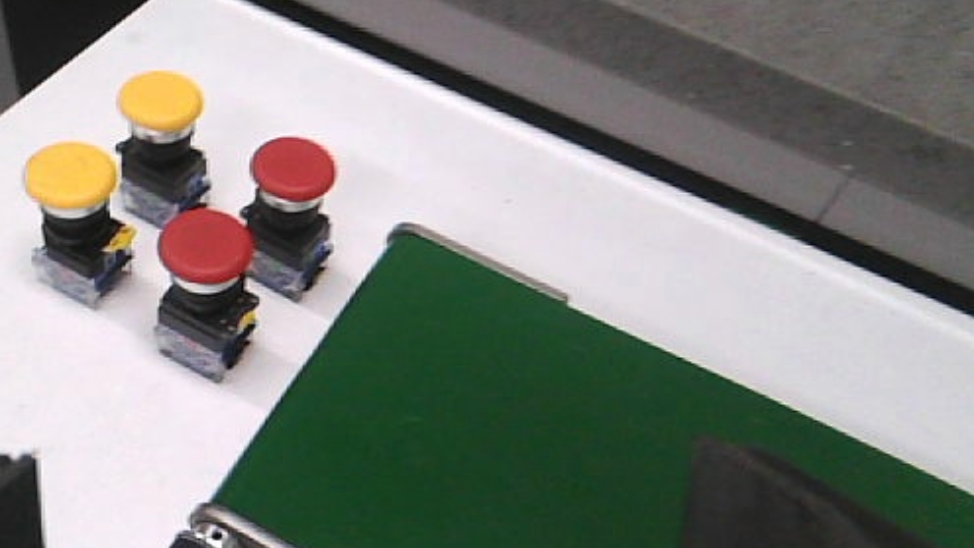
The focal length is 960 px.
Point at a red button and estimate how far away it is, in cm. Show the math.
Position in the image: (293, 167)
Opposite edges: (252, 169), (334, 169)
Span in pixels = 334 - 252 = 82 px
Physical span ≈ 3.6 cm
Depth = focal length * physical span / span in pixels = 960 * 3.6 / 82 = 42.1 cm
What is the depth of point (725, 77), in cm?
49.3
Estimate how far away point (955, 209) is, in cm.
48.2
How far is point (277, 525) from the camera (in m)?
0.321
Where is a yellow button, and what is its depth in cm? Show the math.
Position in the image: (158, 99)
Opposite edges: (118, 101), (203, 101)
Span in pixels = 203 - 118 = 85 px
Physical span ≈ 3.7 cm
Depth = focal length * physical span / span in pixels = 960 * 3.7 / 85 = 41.8 cm
